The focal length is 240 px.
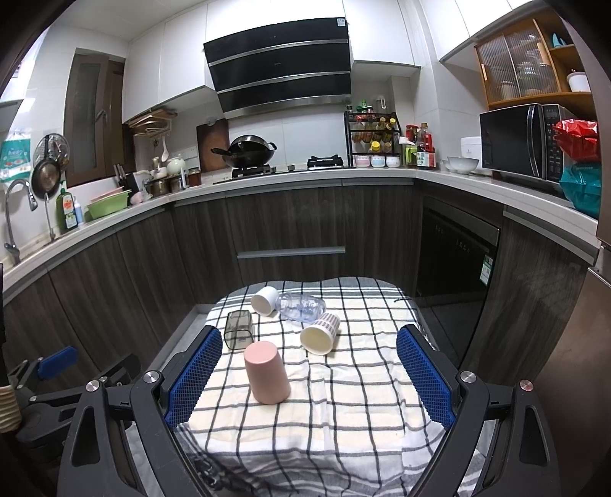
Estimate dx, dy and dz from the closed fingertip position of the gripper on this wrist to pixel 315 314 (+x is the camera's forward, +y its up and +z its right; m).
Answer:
(0.437, -0.089, 0.014)

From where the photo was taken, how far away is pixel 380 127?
1266mm

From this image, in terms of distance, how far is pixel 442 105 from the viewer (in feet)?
2.960

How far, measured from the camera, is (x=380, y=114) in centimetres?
124.3

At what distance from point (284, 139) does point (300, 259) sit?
0.916m

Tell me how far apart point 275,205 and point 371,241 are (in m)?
0.526

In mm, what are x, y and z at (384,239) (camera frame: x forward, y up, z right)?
(1184, 120, 394)

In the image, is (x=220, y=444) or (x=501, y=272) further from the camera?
(x=501, y=272)

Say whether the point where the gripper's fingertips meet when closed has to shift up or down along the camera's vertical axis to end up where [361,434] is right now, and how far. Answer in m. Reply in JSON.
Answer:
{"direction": "down", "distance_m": 0.240}

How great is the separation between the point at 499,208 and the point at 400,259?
29.81 inches

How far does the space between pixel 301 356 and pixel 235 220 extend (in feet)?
2.995

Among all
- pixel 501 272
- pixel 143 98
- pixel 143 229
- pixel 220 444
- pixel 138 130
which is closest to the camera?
pixel 220 444

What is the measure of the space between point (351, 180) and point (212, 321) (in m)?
0.869

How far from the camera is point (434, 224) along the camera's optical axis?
3.090 ft

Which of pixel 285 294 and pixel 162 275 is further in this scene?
pixel 162 275

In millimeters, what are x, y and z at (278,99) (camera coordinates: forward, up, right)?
(1290, 1089, -202)

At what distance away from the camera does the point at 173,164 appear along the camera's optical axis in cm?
146.2

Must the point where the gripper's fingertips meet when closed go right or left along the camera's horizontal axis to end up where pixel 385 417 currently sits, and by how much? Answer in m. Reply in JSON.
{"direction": "right", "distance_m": 0.128}

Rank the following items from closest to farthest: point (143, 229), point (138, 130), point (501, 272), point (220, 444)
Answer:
1. point (220, 444)
2. point (501, 272)
3. point (143, 229)
4. point (138, 130)

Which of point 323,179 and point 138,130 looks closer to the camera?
point 323,179

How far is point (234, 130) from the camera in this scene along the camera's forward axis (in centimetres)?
150.6

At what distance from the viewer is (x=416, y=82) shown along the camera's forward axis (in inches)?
41.49

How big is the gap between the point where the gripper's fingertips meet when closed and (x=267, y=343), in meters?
0.285

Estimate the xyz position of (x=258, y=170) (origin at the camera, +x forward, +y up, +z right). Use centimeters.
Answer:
(132.1, 55.5, -30.7)

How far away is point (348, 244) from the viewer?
3.978 feet

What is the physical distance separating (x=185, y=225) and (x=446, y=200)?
4.399ft

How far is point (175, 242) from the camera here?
49.51 inches
